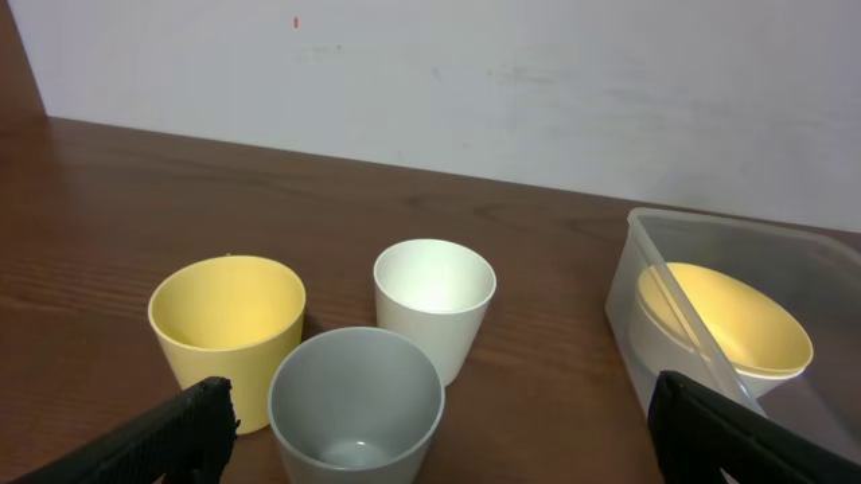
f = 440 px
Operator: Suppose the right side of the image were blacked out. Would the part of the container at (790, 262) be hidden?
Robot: Yes
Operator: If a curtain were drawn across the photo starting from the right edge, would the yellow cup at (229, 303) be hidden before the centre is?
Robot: No
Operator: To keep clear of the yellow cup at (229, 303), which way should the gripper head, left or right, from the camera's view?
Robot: Right
